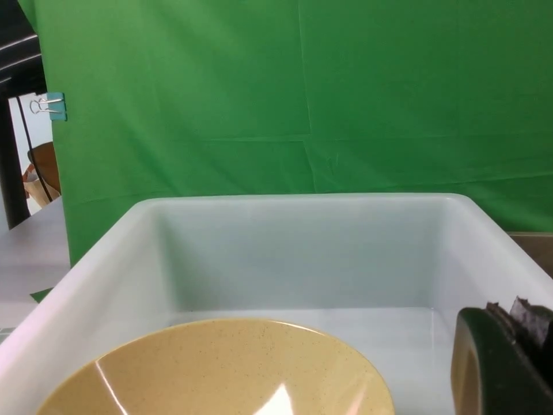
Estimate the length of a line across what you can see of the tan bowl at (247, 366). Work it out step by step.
Real size: about 20.5 cm
Opposite edges: (83, 366), (373, 366)
Size in the image = 373 - 83 = 290 px
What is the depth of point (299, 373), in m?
0.406
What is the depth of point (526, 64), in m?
0.622
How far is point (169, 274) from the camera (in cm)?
65.5
